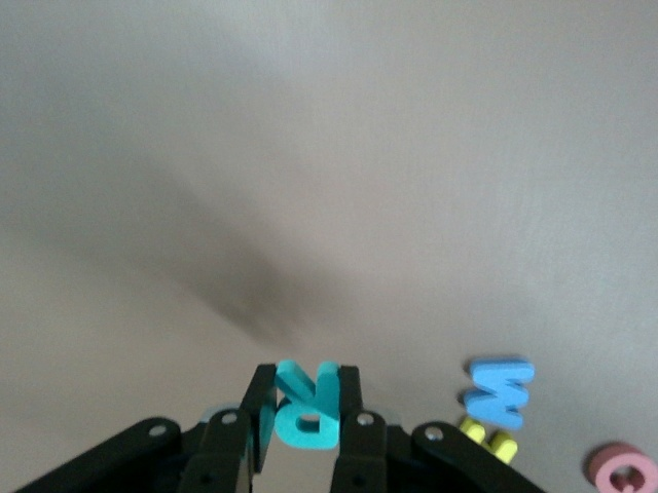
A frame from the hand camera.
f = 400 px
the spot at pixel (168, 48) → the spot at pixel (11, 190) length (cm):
11.7
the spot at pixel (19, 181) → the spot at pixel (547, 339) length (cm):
29.6
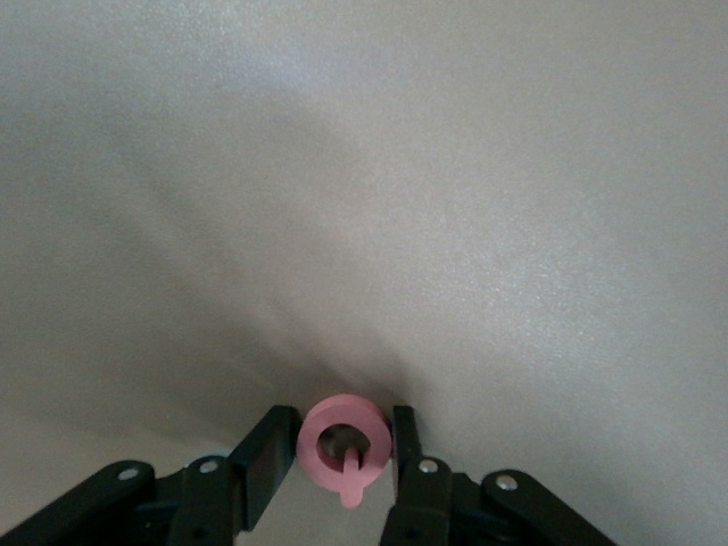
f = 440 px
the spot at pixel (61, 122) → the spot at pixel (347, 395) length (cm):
12.4
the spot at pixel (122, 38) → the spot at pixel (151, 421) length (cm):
12.2
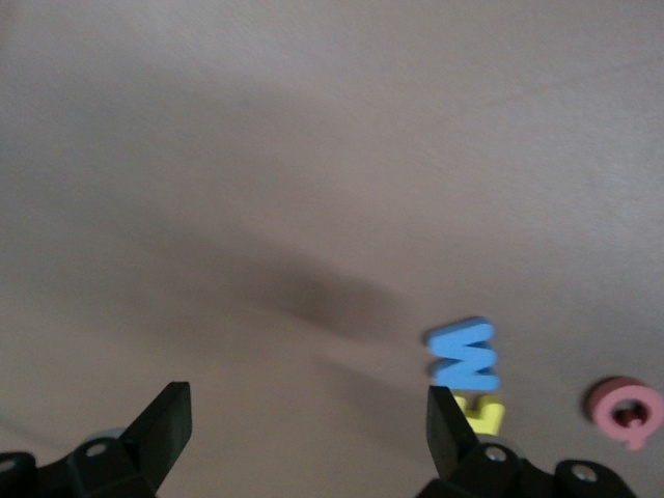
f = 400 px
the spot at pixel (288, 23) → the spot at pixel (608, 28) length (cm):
13.6
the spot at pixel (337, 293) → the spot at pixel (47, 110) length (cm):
17.7
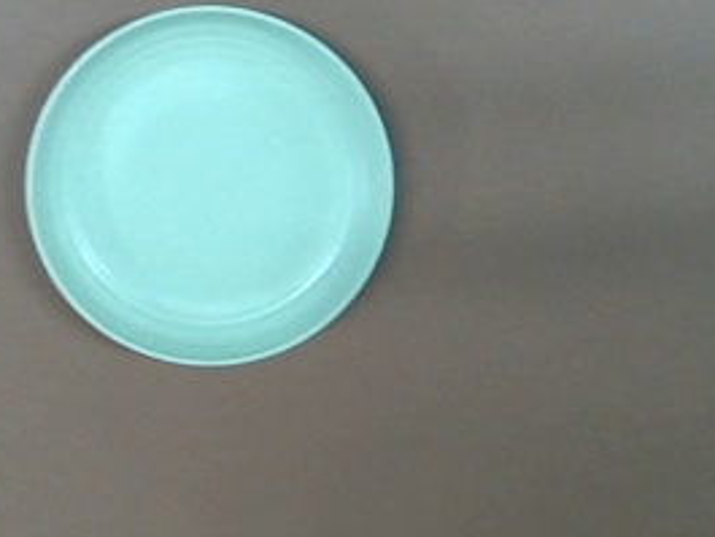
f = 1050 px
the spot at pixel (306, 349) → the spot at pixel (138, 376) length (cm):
10.0
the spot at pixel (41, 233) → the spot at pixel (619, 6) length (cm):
34.3
